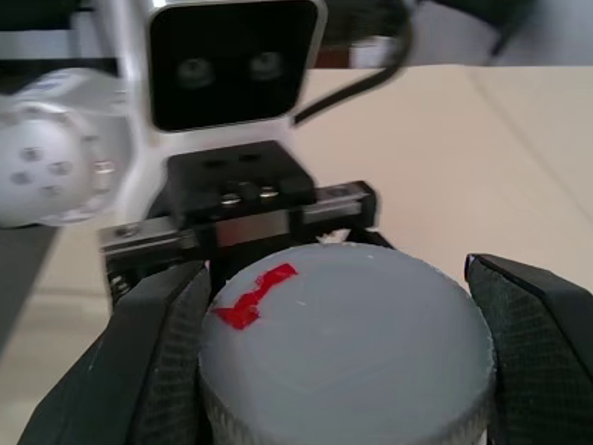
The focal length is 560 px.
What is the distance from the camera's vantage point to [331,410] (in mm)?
75

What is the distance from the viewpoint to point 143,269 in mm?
136

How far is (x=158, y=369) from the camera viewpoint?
6.8 centimetres

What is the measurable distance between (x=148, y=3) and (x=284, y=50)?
3.6 centimetres

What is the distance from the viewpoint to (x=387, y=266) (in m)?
0.098

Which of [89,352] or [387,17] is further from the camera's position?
[387,17]

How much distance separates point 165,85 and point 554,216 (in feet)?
1.069

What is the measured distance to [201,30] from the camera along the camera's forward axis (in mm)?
125

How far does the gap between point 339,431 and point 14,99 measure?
0.208m

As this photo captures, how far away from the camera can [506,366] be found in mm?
86

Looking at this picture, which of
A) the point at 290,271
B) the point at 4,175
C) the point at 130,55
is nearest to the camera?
the point at 290,271

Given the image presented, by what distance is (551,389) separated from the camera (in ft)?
0.232

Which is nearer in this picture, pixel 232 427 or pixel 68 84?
pixel 232 427

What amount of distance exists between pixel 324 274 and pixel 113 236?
2.58 inches

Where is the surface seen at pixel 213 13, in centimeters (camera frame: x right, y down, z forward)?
(-1.8, -4.6, 12.2)

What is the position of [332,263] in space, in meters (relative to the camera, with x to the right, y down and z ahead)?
(0.006, 0.007, 0.099)

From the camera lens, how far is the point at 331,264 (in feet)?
0.323

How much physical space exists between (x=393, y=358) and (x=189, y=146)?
0.326 feet

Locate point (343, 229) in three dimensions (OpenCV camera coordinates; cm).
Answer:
(1.4, 0.2, 16.1)

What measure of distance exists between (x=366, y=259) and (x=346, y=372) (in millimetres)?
26

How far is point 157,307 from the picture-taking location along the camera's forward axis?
0.077 meters

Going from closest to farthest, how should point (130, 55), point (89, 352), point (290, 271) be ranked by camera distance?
point (89, 352) → point (290, 271) → point (130, 55)
